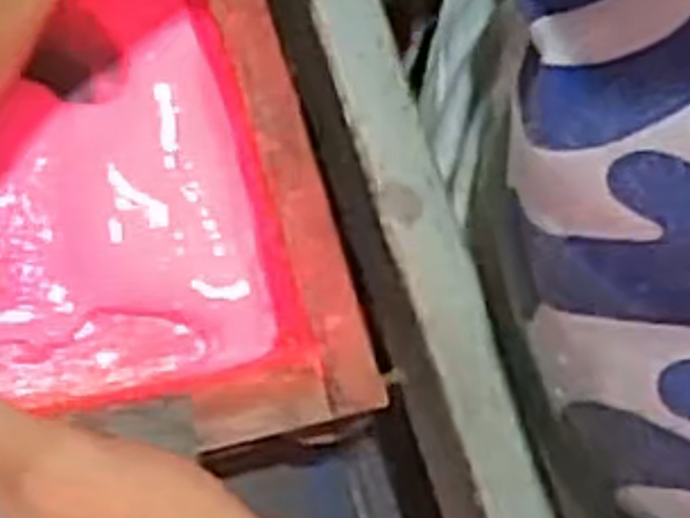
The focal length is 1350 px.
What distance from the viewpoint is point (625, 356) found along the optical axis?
392 mm

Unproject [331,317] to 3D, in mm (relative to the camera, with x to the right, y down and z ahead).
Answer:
(-6, 19, 443)

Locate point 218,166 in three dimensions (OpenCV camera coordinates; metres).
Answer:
(-0.045, -0.033, 0.476)

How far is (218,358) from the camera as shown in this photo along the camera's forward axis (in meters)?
0.468

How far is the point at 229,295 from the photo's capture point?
47.1cm

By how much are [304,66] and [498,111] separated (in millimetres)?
83

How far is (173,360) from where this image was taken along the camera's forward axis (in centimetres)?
46.8

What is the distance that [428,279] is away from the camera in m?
0.504

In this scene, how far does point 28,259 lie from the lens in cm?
46.3

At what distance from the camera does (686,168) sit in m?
0.339

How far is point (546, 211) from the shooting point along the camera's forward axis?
421mm

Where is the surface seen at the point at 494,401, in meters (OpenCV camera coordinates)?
(0.050, 0.049, 0.498)

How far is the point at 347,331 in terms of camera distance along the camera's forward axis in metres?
0.444
